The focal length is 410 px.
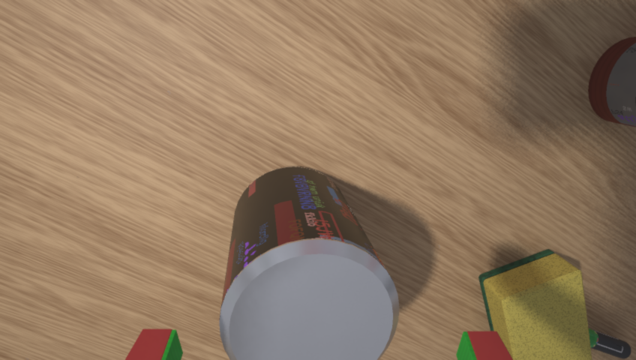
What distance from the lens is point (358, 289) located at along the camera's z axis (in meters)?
0.160

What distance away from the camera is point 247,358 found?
0.533 feet

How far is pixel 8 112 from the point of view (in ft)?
0.733

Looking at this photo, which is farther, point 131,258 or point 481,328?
point 481,328

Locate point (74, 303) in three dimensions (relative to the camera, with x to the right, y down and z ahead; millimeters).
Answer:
(-157, 80, 263)

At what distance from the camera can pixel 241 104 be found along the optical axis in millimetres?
239

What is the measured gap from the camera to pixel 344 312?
0.162 meters

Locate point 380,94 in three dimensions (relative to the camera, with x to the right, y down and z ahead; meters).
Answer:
(0.038, -0.053, 0.249)

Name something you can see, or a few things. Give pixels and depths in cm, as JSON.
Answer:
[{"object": "sponge", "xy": [538, 308], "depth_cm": 27.5}, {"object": "can", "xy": [303, 275], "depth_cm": 15.5}, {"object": "battery", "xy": [609, 344], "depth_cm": 32.2}]

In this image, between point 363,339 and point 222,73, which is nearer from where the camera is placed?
point 363,339

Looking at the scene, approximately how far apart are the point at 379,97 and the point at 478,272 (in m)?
0.152

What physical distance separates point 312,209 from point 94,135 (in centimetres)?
14.0

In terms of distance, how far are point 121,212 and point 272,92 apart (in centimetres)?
11.8

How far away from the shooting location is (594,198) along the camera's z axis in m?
0.294

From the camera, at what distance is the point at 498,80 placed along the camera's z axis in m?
0.257

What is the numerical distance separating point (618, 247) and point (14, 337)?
1.418ft

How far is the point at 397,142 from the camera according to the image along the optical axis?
0.260 meters

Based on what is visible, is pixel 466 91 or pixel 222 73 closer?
pixel 222 73
